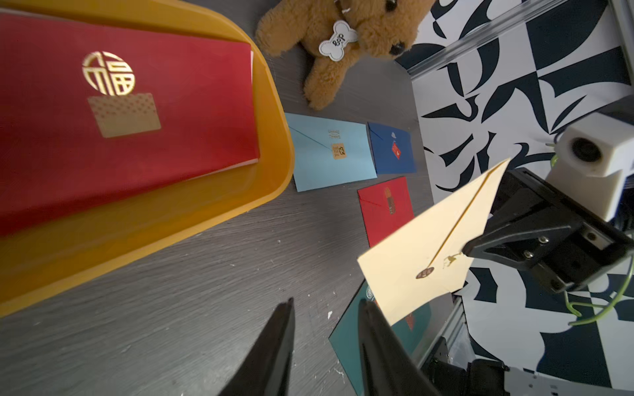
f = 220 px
How far do I shift left or right to line up with the pale yellow envelope @ 426,245? Measure in cm. Answer: 7.6 cm right
Determine how far the end effector tips are from the red envelope @ 384,200. Measure in cm. Answer: Approximately 41.2 cm
